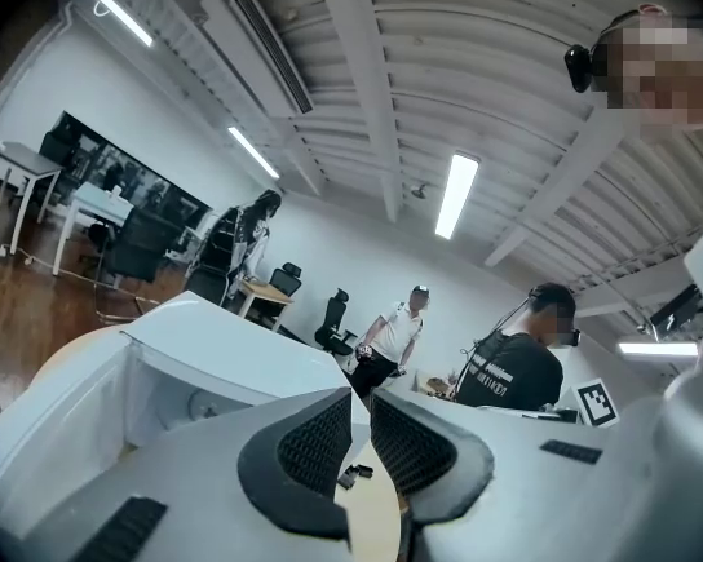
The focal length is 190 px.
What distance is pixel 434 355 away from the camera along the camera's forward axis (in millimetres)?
2625

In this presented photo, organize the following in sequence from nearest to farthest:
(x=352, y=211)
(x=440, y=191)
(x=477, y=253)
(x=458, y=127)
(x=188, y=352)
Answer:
(x=188, y=352) < (x=458, y=127) < (x=440, y=191) < (x=477, y=253) < (x=352, y=211)

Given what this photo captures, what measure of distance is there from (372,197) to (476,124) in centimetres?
229.3

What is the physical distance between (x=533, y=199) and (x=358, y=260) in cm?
253.3

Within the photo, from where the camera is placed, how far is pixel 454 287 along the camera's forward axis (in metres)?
2.750

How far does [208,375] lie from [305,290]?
3.250 metres

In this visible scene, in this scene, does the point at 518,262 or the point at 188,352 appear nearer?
the point at 188,352

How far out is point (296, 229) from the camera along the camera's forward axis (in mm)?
3757

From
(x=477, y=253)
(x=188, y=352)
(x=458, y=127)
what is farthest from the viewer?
(x=477, y=253)

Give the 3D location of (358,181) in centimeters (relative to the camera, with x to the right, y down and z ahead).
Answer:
(10.9, -173.3, 322.3)

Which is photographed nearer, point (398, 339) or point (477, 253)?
point (398, 339)

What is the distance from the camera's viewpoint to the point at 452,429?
0.181 ft

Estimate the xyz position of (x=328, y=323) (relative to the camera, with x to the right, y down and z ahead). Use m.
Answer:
(-0.339, 0.631, 2.849)

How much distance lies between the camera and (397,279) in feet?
9.912

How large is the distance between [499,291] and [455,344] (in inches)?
42.48

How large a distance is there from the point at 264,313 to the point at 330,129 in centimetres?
281.7

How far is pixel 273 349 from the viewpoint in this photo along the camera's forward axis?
0.423 meters

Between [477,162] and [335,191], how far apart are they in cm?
303.0

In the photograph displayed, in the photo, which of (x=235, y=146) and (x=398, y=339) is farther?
(x=235, y=146)

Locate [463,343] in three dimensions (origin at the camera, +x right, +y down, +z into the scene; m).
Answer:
(1.651, 0.910, 2.547)

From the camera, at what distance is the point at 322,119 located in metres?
2.196

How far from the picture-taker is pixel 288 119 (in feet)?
7.918

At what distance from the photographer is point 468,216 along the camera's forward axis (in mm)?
2434
